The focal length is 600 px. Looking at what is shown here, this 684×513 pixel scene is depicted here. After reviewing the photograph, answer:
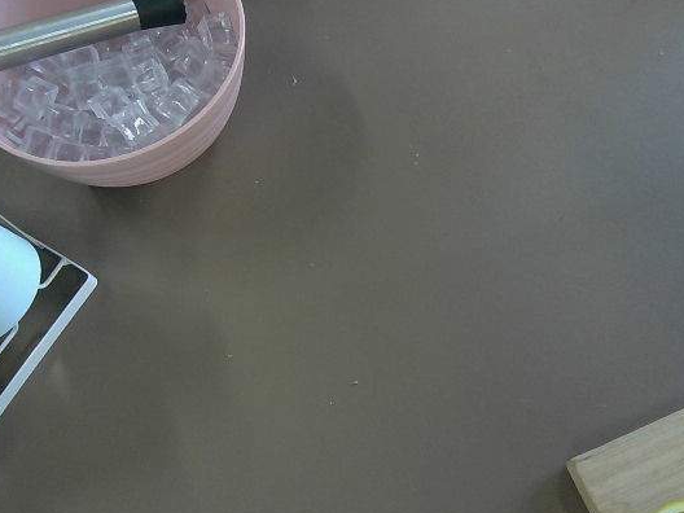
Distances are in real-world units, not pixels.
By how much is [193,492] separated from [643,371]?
311mm

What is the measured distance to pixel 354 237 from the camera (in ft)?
1.482

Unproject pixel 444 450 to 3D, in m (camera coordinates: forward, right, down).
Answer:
(0.397, 0.067, 0.127)

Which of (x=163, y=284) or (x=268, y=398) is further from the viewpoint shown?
(x=163, y=284)

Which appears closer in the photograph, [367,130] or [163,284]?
[163,284]

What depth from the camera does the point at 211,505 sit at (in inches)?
15.19

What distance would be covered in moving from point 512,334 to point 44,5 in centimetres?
42.1

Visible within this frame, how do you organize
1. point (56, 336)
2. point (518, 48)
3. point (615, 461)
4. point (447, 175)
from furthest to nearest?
point (518, 48)
point (447, 175)
point (56, 336)
point (615, 461)

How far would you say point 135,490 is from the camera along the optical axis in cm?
38.9

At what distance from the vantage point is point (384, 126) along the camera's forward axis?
0.486 meters

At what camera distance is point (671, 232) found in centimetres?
45.1

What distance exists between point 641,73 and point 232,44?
329 mm

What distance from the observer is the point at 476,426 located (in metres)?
0.402

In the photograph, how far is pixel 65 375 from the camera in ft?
1.368

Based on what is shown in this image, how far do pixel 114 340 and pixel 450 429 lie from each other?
0.794 feet

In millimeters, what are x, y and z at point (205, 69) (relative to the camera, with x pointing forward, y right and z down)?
(427, -97, -133)

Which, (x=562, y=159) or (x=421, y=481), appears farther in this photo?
(x=562, y=159)

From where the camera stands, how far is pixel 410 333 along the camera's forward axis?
1.395ft

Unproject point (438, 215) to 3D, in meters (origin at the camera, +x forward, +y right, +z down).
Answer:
(0.457, 0.072, -0.031)

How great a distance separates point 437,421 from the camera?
0.403 m

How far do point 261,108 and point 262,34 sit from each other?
75mm

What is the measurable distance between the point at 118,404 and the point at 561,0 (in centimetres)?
48.5

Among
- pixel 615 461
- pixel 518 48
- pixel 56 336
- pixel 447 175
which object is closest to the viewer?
pixel 615 461
